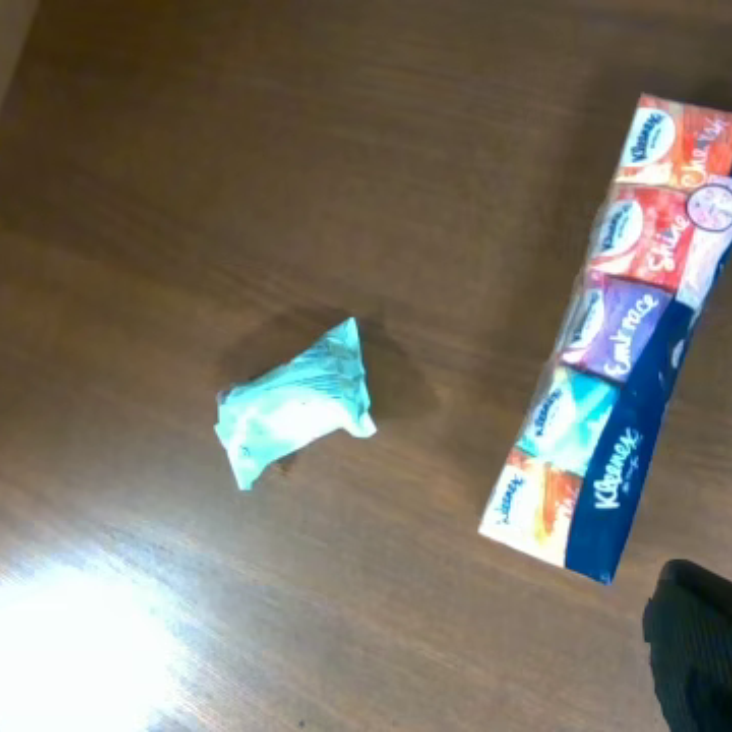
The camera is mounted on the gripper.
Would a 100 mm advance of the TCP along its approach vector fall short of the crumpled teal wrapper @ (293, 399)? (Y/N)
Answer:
Y.
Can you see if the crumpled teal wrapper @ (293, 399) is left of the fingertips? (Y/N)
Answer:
Y.
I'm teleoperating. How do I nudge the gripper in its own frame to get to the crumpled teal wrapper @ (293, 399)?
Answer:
23 mm to the left, 135 mm down, 305 mm forward.
